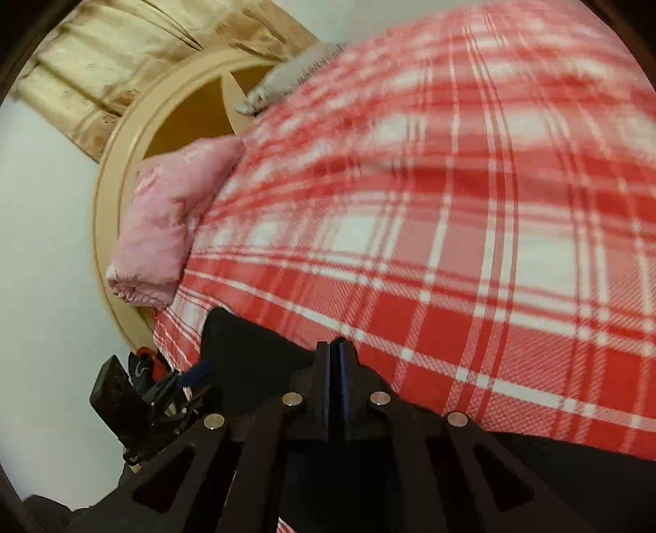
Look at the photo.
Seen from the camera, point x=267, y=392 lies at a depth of 7 inches.
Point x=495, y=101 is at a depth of 7 inches.
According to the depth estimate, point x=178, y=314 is 19 inches from the camera.
